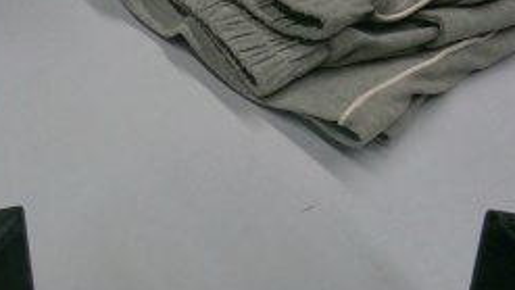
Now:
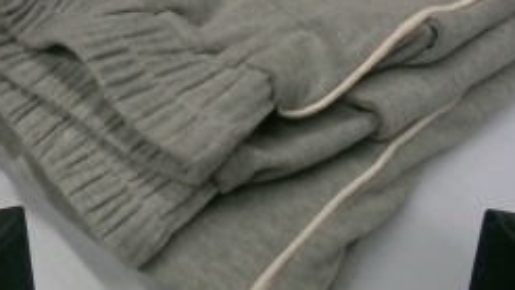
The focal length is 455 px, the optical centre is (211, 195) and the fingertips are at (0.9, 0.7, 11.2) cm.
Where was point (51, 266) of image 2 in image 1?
[192, 96]
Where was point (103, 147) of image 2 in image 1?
[250, 20]
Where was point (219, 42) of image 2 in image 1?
out of view
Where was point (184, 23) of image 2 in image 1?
out of view
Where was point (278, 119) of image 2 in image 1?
[372, 21]
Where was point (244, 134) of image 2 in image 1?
[357, 15]
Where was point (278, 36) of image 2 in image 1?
out of view
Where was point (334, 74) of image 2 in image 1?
out of view
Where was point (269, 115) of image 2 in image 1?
[370, 12]
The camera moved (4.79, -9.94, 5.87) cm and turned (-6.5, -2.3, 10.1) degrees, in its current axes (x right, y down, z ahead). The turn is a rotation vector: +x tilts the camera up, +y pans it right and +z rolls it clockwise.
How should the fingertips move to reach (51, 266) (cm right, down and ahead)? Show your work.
In image 1: (192, 96)
Lens distortion: small
With the camera's turn undone = (192, 96) rotated by (6.5, 2.3, -10.1) degrees = (188, 44)
Parallax in y = 44 - 266 = -222 px
Pixels from centre = 44 - 195 = -151 px
Depth = (focal length * move down - pixels from centre * move ahead) / parallax = (455 * (-9.94) - (-151) * 5.87) / (-222) = (-4522.7 - (-886.37)) / (-222) = -3636.33 / (-222) = 16.4 cm
Right of the camera = (x - centre x) * depth / focal length = (51 - 211) * 16.4 / 455 = -5.8 cm
Down from the camera = (y - centre y) * depth / focal length = (266 - 195) * 16.4 / 455 = 2.6 cm
Offset = (right, down, depth) - fingertips = (-5.8, 2.6, 16.4) - (0.9, 0.7, 11.2) = (-6.7, 1.9, 5.2) cm
Between the fingers? no
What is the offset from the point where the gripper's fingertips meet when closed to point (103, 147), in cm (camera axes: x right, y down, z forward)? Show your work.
In image 1: (250, 20)
Lens distortion: small
With the camera's turn undone = (250, 20) rotated by (6.5, 2.3, -10.1) degrees = (233, -49)
Parallax in y = -49 - 147 = -196 px
Pixels from centre = -49 - 195 = -244 px
Depth = (focal length * move down - pixels from centre * move ahead) / parallax = (455 * (-9.94) - (-244) * 5.87) / (-196) = (-4522.7 - (-1432.28)) / (-196) = -3090.42 / (-196) = 15.8 cm
Right of the camera = (x - centre x) * depth / focal length = (103 - 211) * 15.8 / 455 = -3.8 cm
Down from the camera = (y - centre y) * depth / focal length = (147 - 195) * 15.8 / 455 = -1.7 cm
Offset = (right, down, depth) - fingertips = (-3.8, -1.7, 15.8) - (0.9, 0.7, 11.2) = (-4.7, -2.4, 4.6) cm
Between the fingers? no
